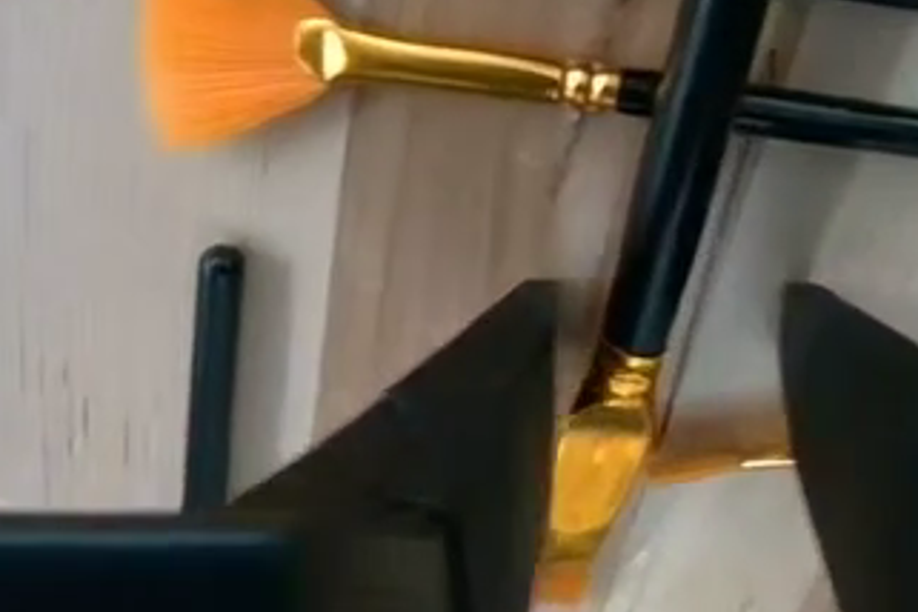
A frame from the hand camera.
If a person has spotted the orange fan brush near (238,32), is looking leftward in the picture the right advice for finding the gold ferrule near (604,447)?
(A) no
(B) yes
A
If the image were cropped to keep only x >= width / 2, would the gold ferrule near (604,447) be cut out?
(A) no
(B) yes
A
Suppose the robot wants the orange fan brush near (238,32) to leave its view as fast as possible. Should it rotate the camera left or right?
(A) right
(B) left
A
